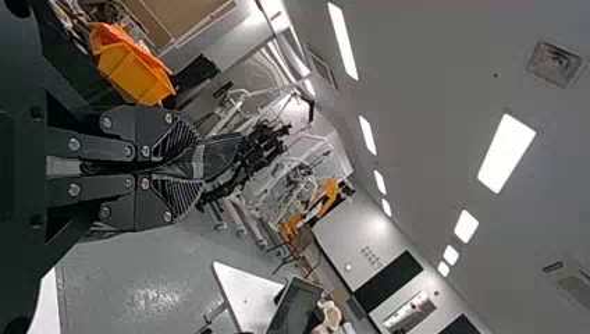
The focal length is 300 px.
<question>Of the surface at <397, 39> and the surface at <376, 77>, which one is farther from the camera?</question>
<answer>the surface at <376, 77></answer>
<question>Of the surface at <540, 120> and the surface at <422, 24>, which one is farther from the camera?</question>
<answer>the surface at <422, 24></answer>
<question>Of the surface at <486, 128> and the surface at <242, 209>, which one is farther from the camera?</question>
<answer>the surface at <242, 209></answer>
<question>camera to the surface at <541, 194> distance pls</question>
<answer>2.74m</answer>
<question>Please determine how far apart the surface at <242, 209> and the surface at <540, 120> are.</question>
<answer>3.82m</answer>
